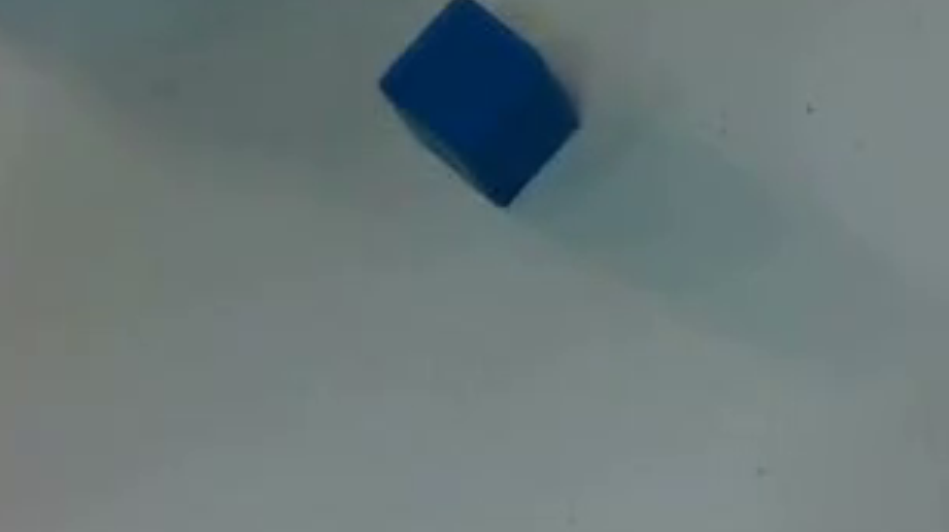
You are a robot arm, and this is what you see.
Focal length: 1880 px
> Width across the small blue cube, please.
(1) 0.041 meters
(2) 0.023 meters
(1) 0.041 meters
